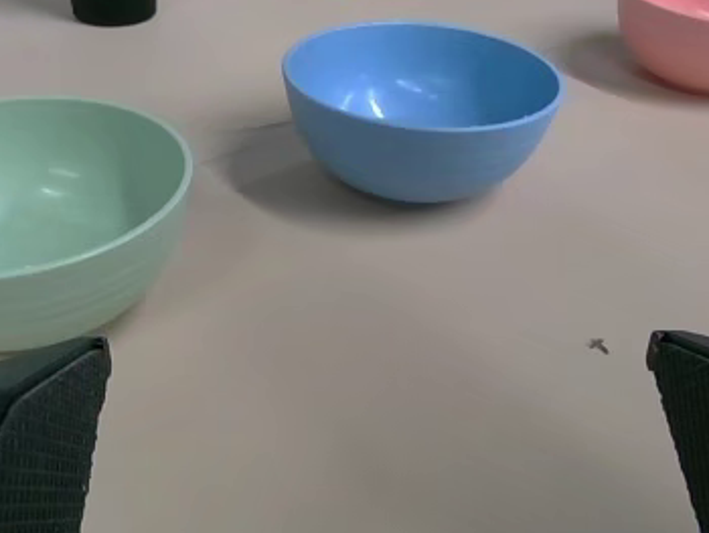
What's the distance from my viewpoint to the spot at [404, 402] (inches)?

From the viewpoint of this photo, the spot at [404, 402] is 10.6 inches away.

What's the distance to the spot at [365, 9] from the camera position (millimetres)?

Relative to the camera, the spot at [365, 9] sits at a depth of 622 millimetres.

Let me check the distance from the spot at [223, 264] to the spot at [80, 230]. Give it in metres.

As the crow flies, the spot at [223, 264] to the spot at [80, 230] is 0.063 metres.

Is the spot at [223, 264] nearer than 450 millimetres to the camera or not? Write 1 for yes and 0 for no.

1

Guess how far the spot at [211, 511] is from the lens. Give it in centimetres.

The spot at [211, 511] sits 22.8 centimetres from the camera.

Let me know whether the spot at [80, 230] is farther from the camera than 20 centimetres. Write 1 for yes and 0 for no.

1

